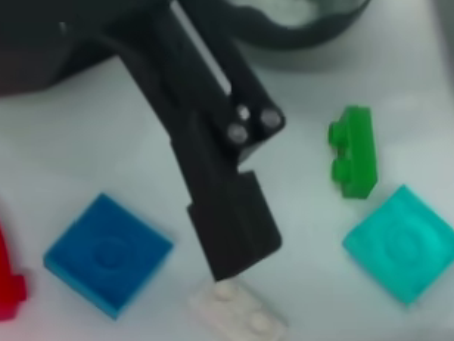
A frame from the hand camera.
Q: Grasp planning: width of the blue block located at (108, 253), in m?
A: 0.032 m
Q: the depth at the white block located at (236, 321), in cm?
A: 30.5 cm
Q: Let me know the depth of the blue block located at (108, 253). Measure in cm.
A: 30.0 cm
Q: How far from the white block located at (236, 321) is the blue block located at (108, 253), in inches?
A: 2.0 in
